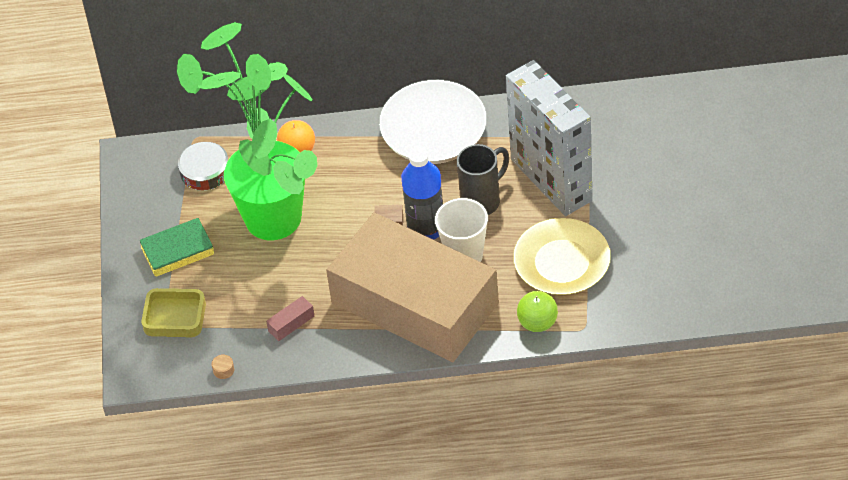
Input: Compute the depth of the bottle seen at (421, 193) in camera coordinates. Report lengths in metres. A rough figure will do.
Output: 4.0
Input: What margin of depth does the spot at pixel (572, 453) have over the tray seen at (173, 312)? Report lengths in metres. A rough figure will do.
Output: 0.6
Input: Give the depth of the can seen at (203, 166) relative to the camera. Report lengths in metres. A rough figure will do.
Output: 4.2
Input: Which is further into the scene, the spot at pixel (408, 393) or the sponge seen at (176, 247)?
Output: spot at pixel (408, 393)
Input: Tell me the distance between the spot at pixel (446, 257) and the can seen at (203, 166). Report lengths in metres. A rough figure will do.
Output: 0.5
Input: How far from the bottle seen at (421, 193) is the tray seen at (173, 312)? Report lengths in metres. A rough figure will do.
Output: 0.4
Input: need distance the spot at pixel (437, 231) to the sponge seen at (176, 247)
Report lengths in metres. A rough figure will do.
Output: 0.4
